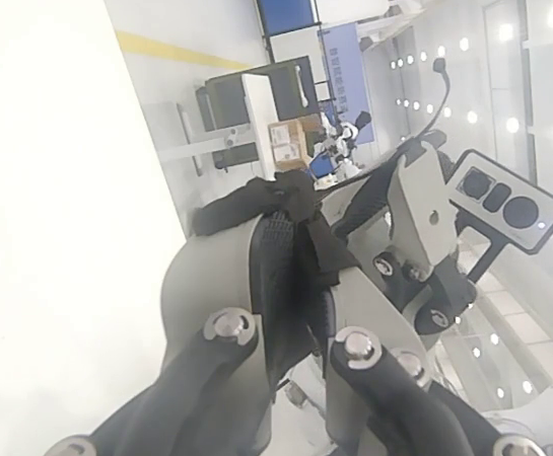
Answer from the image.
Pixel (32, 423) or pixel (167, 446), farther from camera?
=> pixel (32, 423)
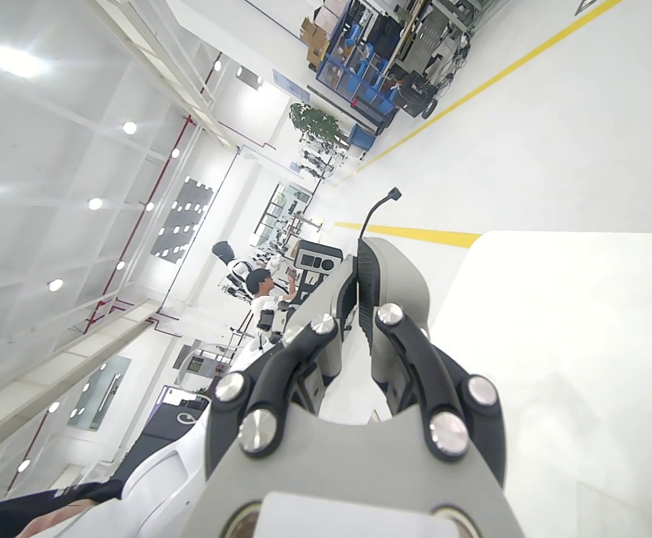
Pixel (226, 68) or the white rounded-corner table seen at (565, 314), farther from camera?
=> pixel (226, 68)
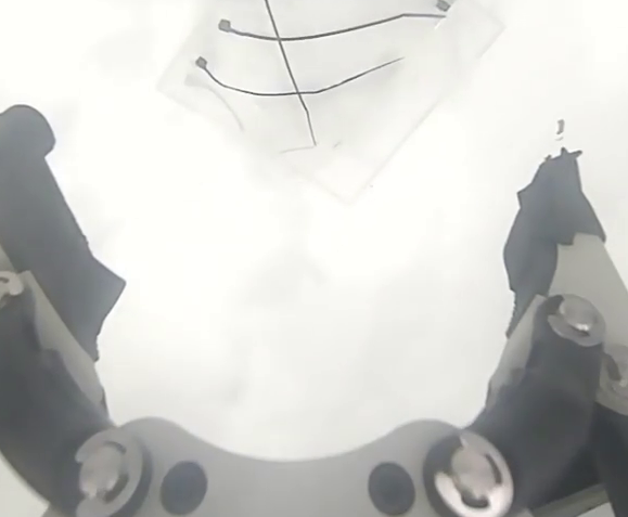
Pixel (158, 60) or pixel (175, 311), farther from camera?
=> pixel (175, 311)
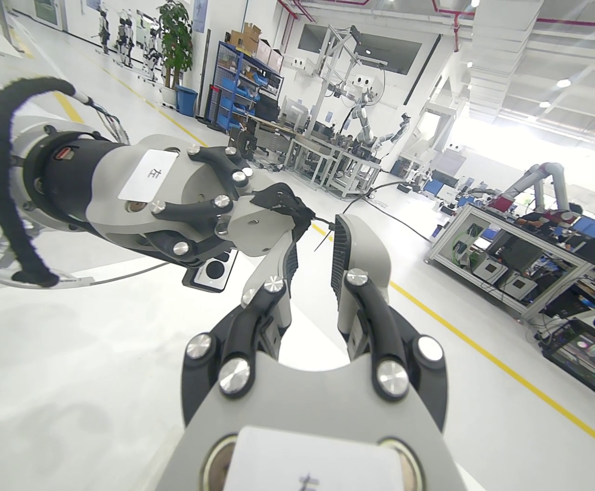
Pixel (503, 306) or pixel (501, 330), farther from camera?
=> pixel (503, 306)
